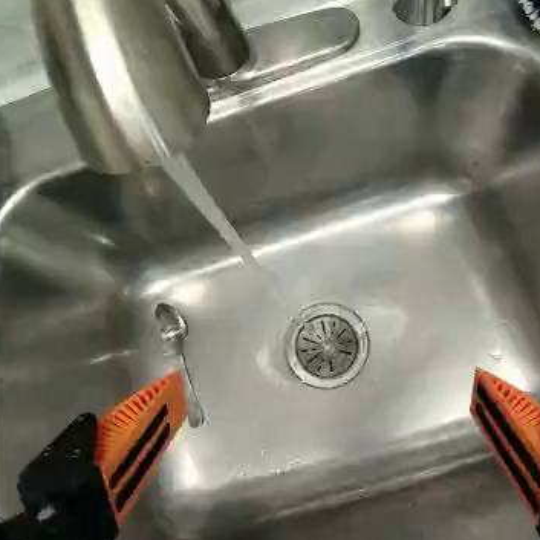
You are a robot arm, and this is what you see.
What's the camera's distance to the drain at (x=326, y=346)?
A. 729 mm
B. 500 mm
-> B
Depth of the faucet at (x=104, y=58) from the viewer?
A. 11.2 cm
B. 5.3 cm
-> A
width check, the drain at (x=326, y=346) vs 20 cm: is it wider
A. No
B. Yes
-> A
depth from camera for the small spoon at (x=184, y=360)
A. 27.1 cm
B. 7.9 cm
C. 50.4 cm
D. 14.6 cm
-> C
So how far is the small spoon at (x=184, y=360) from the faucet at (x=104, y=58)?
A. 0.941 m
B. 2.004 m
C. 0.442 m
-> C
